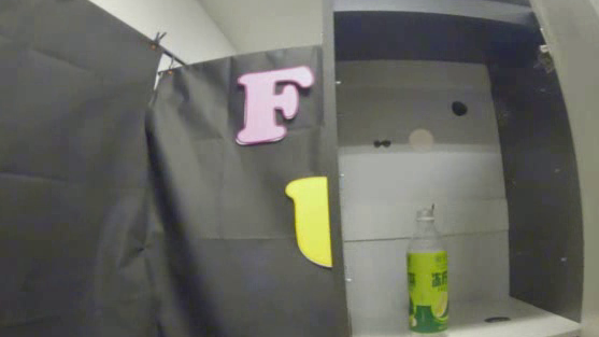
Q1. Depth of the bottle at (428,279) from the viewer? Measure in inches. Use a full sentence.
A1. The estimated depth of the bottle at (428,279) from the camera is 18.0 in.

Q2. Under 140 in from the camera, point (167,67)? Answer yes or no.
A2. Yes.

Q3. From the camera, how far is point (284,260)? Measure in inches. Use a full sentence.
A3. Point (284,260) sits 42.3 in from the camera.

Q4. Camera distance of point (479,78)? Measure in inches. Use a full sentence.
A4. Point (479,78) is at a depth of 30.3 in.

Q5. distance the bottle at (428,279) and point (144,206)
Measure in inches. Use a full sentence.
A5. From the bottle at (428,279) to point (144,206) it is 39.7 in.

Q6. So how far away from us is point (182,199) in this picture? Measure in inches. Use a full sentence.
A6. From where the picture was taken, point (182,199) is about 45.8 in away.

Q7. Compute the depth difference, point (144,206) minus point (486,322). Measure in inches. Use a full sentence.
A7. Subtracting the depth of point (486,322) from that of point (144,206) gives 25.7 in.

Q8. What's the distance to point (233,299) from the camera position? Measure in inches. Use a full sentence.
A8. The distance between the camera and point (233,299) comes out to 40.8 in.

